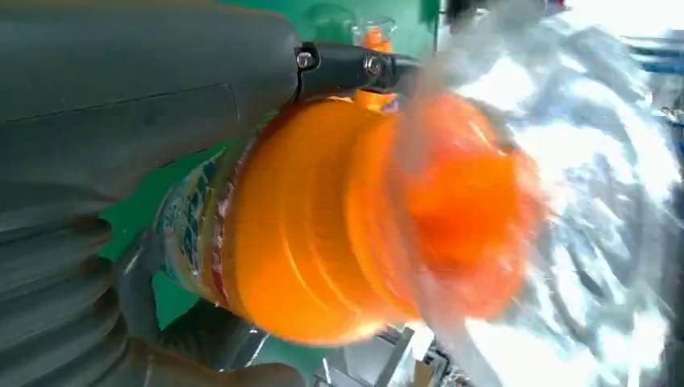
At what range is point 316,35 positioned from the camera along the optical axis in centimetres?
41.5

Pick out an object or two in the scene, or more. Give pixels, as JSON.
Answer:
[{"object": "held bottle", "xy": [354, 217]}]

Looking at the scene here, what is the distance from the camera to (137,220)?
292mm
